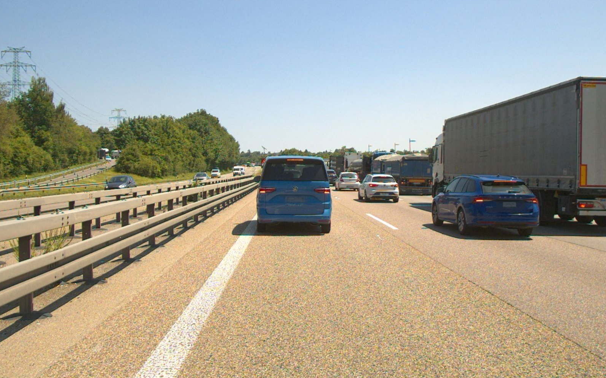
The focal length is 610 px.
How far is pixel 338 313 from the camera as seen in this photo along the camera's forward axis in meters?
6.82

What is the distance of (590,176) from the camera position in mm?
16067

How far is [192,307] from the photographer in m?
7.12

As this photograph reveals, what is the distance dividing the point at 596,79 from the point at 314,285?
36.7ft

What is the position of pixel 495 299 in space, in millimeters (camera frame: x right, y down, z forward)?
(2375, 1297, 7632)

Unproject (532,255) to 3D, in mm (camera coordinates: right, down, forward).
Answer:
(4348, 1200, 11702)

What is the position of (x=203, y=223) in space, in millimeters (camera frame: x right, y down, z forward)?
(-2998, 984, 18566)

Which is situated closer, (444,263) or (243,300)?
(243,300)

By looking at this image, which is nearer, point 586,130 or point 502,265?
point 502,265

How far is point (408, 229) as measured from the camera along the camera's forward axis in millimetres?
17028

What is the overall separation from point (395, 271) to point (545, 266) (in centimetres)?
263

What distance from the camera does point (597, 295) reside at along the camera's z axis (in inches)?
312

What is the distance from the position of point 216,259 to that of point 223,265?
75cm

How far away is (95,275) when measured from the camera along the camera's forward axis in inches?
367

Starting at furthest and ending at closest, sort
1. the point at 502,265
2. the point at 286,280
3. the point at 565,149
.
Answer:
the point at 565,149 → the point at 502,265 → the point at 286,280

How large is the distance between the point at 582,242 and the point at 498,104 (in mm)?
9003

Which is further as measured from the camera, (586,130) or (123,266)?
(586,130)

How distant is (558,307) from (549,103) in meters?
12.2

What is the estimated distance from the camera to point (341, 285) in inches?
334

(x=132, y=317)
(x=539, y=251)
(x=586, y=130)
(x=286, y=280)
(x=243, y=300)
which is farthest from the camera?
(x=586, y=130)

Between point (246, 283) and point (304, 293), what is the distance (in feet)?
3.07

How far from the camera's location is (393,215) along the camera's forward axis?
890 inches

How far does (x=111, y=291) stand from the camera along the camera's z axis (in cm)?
799
